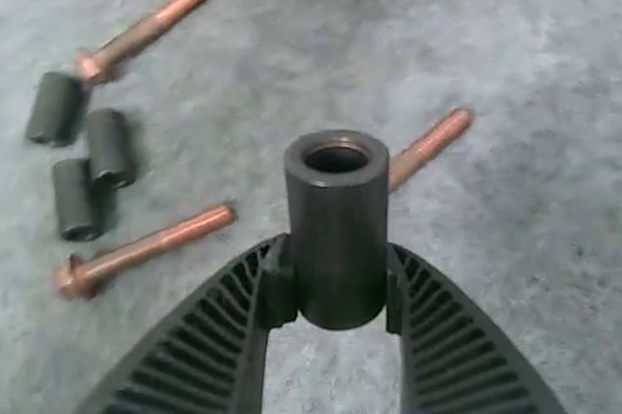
How much jaw opening does the sleeve at [336, 205] require?
1.9 cm

how long the sleeve at [336, 205] in real life
A: 2.6 cm B: 4.2 cm
B: 4.2 cm

What depth would a depth sensor at the camera report for the sleeve at [336, 205]?
A: 10.7 cm B: 6.1 cm
A: 10.7 cm

